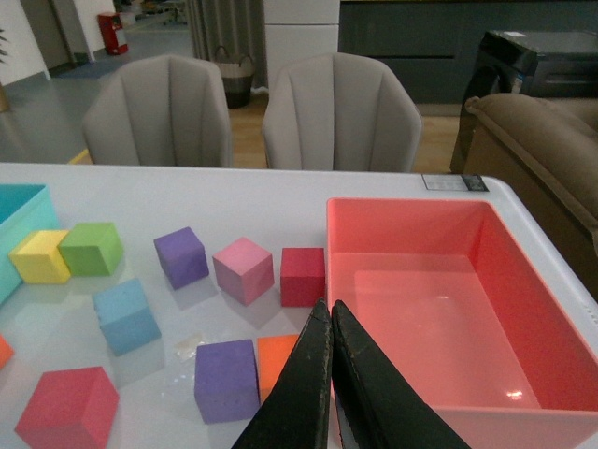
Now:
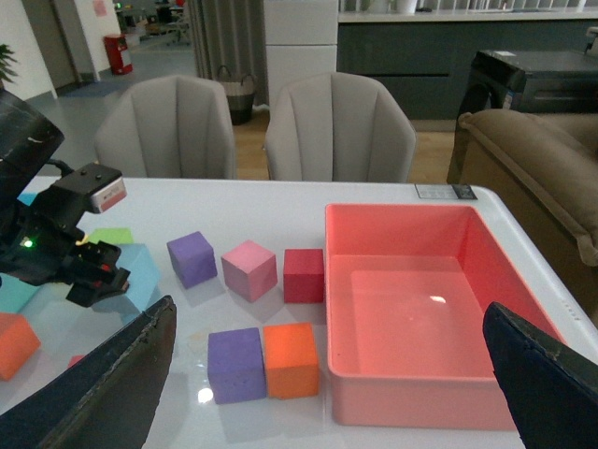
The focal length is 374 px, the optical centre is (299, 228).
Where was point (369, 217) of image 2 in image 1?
[374, 213]
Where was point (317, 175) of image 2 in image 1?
[317, 163]
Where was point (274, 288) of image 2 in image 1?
[270, 290]
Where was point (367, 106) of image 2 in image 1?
[371, 89]
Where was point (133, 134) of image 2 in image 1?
[123, 118]
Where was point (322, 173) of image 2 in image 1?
[323, 161]
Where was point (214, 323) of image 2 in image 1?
[204, 329]
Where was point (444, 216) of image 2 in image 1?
[456, 212]
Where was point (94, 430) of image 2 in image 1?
on the gripper
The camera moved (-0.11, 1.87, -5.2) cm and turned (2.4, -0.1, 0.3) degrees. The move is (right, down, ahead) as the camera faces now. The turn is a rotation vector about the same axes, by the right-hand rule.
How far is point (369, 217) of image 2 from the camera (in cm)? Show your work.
Match in image 1: (374, 213)
Lens distortion: small
With the camera's turn undone = (374, 213) rotated by (-2.4, 0.1, -0.3) degrees = (375, 228)
Shift in y = 228 − 217 = 11 px
Pixels from centre = 228 − 228 = 0 px
Depth = (focal length × move down − pixels from centre × move ahead) / shift = (374 × 1.87 − 0 × (-5.2)) / 11 = (699.38 − 0) / 11 = 699.38 / 11 = 63.6 cm
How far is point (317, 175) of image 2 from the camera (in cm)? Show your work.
Match in image 1: (317, 163)
Lens distortion: small
With the camera's turn undone = (317, 163) rotated by (-2.4, 0.1, -0.3) degrees = (317, 179)
Shift in y = 179 − 175 = 4 px, too small to triangulate
Depth by eye ≈ 126.9 cm
